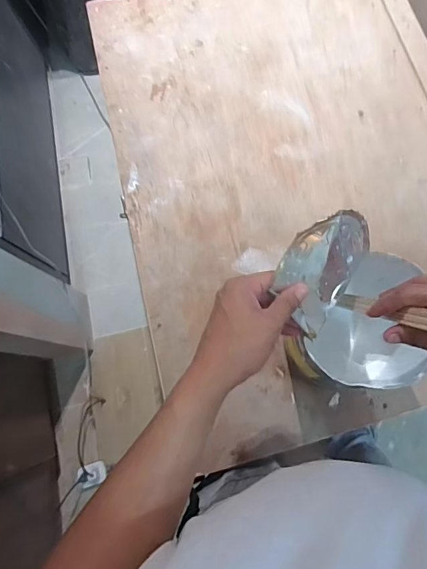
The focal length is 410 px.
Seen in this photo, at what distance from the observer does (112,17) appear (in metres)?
0.82

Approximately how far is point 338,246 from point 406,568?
0.27 metres

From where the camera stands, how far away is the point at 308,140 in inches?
28.77

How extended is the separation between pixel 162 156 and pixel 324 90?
340 mm

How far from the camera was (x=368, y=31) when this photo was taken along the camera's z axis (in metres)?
0.77

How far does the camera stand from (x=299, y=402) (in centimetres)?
64.1

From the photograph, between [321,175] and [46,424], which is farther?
[46,424]

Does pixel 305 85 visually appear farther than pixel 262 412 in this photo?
Yes

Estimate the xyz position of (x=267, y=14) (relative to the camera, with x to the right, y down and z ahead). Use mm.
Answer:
(112, -561, 795)

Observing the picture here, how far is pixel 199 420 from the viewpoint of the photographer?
368 mm

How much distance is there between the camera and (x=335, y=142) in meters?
0.73

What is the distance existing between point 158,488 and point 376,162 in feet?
2.09

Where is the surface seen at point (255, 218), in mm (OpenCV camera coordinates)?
(75, -118, 706)

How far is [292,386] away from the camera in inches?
25.39

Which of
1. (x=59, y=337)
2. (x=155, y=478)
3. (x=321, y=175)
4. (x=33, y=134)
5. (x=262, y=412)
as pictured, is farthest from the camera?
(x=33, y=134)

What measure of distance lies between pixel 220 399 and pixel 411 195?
546 millimetres

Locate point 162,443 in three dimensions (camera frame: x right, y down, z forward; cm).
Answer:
(-4.1, 13.1, 36.0)

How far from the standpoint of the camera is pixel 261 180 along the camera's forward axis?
72.1 cm

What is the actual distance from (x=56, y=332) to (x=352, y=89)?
0.92 metres

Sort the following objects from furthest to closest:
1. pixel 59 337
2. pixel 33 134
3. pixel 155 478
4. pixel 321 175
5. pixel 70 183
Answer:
1. pixel 70 183
2. pixel 33 134
3. pixel 59 337
4. pixel 321 175
5. pixel 155 478

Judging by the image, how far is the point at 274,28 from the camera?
2.583 feet

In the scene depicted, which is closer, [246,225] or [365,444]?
[246,225]

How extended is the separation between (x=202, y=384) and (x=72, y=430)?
108.7 centimetres
